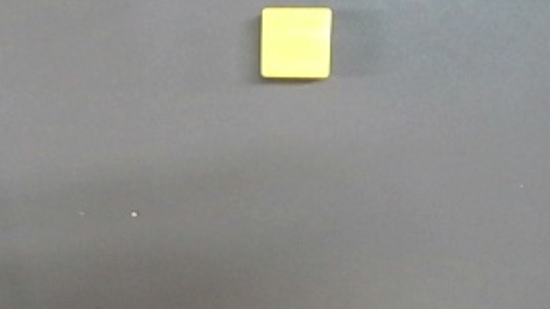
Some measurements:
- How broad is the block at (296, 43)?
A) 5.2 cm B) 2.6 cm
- A
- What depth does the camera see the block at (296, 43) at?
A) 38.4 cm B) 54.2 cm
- B
